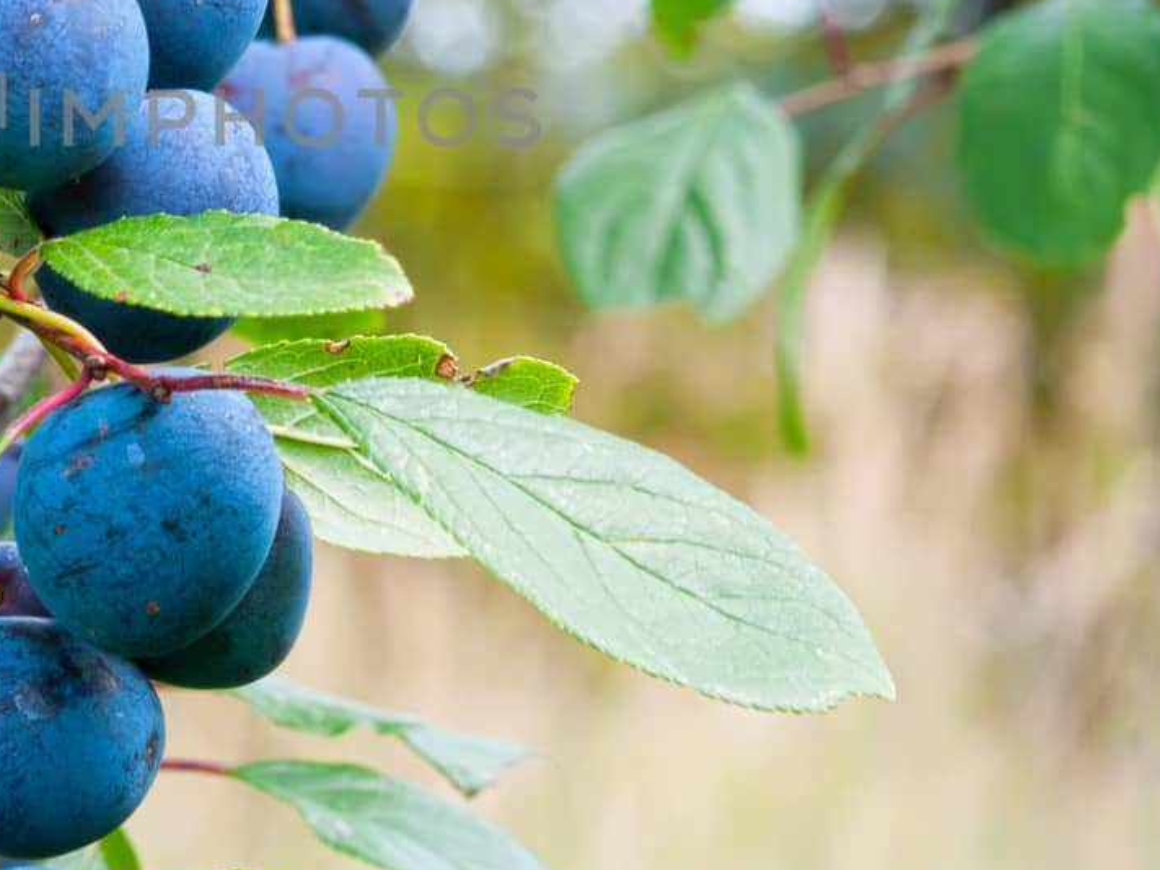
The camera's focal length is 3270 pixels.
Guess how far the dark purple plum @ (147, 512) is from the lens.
24.2 centimeters.

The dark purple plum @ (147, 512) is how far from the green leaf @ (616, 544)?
3.5 centimeters.

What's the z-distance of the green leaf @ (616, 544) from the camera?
23.0 centimeters.

